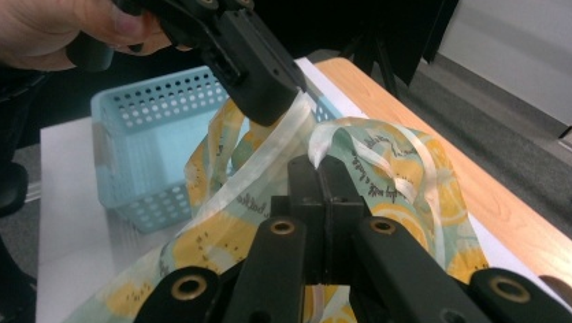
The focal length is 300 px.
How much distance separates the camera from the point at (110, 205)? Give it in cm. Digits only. 30
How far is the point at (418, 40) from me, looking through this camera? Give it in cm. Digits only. 126
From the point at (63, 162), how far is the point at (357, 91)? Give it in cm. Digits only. 52
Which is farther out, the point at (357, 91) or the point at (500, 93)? point at (500, 93)
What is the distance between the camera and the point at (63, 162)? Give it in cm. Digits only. 44
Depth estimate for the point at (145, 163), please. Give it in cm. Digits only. 44
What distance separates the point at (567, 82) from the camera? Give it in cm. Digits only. 122
